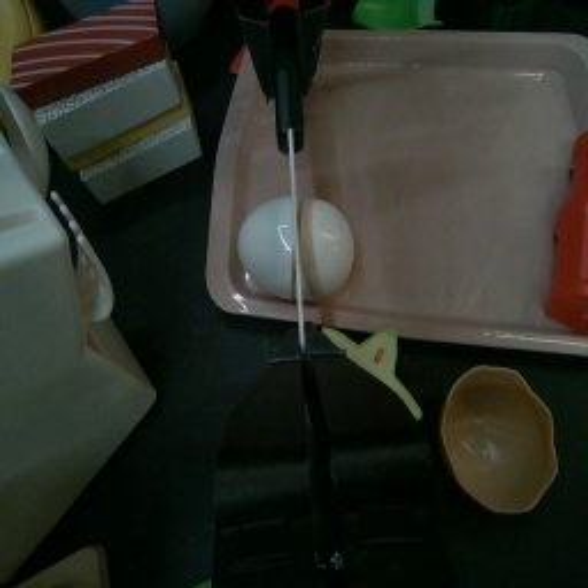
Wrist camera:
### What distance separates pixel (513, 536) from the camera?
18.6 cm.

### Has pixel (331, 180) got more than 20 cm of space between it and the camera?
Yes.

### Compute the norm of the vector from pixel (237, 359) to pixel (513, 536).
16.6 cm.

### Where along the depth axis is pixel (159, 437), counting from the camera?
21.1 cm.

